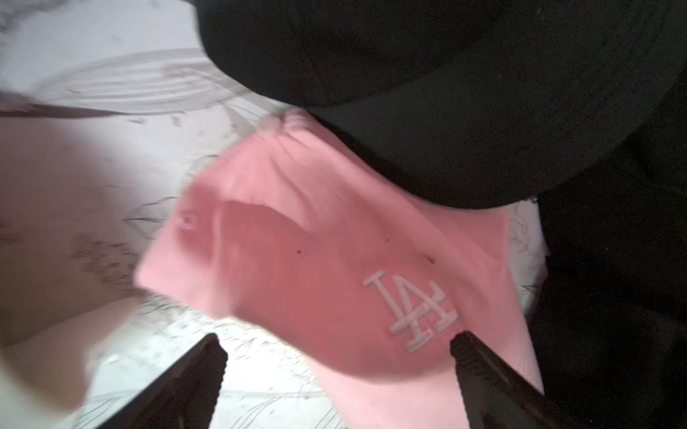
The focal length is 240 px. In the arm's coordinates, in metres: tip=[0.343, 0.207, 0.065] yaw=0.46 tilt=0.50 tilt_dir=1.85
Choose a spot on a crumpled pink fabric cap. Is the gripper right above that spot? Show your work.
Crumpled pink fabric cap: at (316, 260)
Where the gripper would land: (335, 328)
Offset right in the image ≈ -0.009 m
Offset up in the image ≈ 0.025 m
Image right, in the arm's axes = (cos(yaw), sin(yaw)) = (cos(0.46), sin(0.46)) = (0.896, 0.444)
Image up, in the arm's axes = (-sin(yaw), cos(yaw)) = (-0.444, 0.896)
Move = offset right × image right + offset up × image up = -0.009 × (0.896, 0.444) + 0.025 × (-0.444, 0.896) = (-0.019, 0.018) m
Goal = tip + move = (0.343, 0.207) + (-0.019, 0.018) = (0.324, 0.225) m
Length of the move = √((-0.019)² + 0.018²) = 0.026 m
Lined up (within 0.02 m)? 0.026 ≥ 0.02, so no
